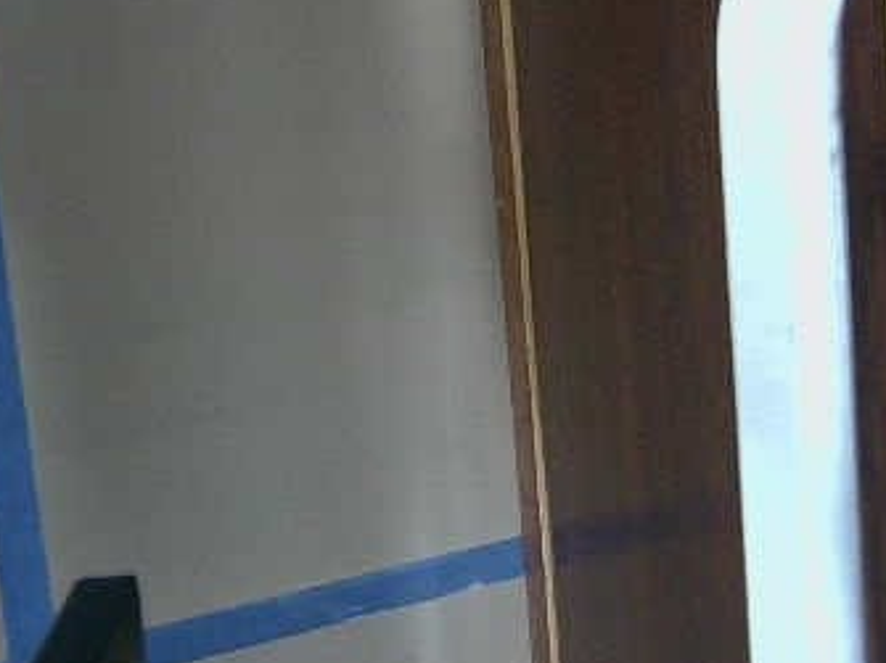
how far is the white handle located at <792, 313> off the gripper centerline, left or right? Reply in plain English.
About 0.028 meters right, I think.
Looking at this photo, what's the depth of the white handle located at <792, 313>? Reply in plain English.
Around 0.129 meters.
